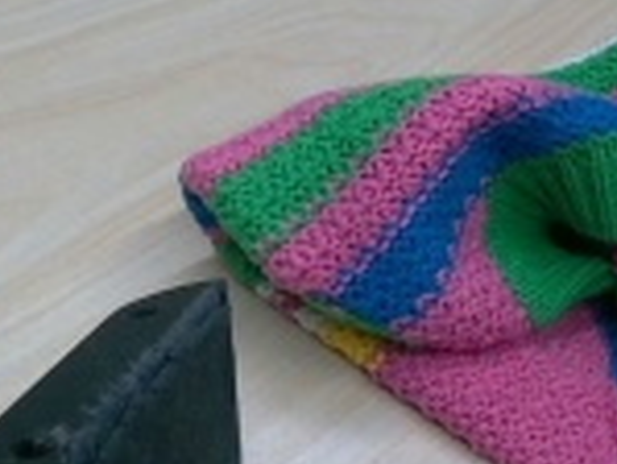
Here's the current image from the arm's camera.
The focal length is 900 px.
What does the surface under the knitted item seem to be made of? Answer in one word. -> Wood
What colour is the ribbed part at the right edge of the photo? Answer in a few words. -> Bright green
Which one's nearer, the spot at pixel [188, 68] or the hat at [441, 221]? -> hat at [441, 221]
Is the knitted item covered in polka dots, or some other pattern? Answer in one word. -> Stripes
